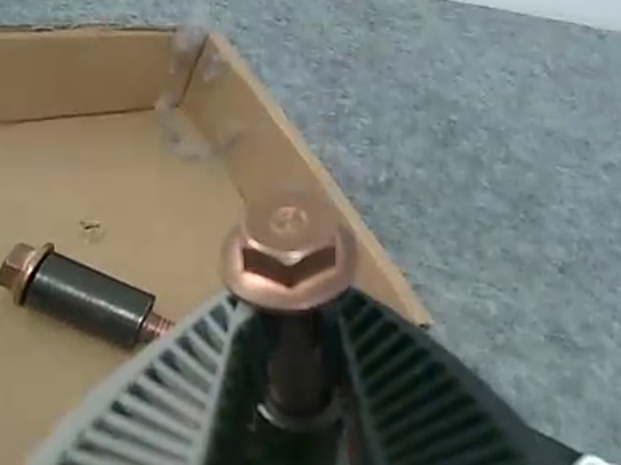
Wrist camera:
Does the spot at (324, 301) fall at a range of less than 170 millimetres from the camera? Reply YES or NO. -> YES.
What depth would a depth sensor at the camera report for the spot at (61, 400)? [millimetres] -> Approx. 240 millimetres.
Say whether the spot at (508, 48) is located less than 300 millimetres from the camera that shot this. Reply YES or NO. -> NO.
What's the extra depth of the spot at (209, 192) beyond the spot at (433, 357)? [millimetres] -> Approx. 217 millimetres.
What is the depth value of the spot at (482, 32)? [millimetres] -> Approx. 560 millimetres.
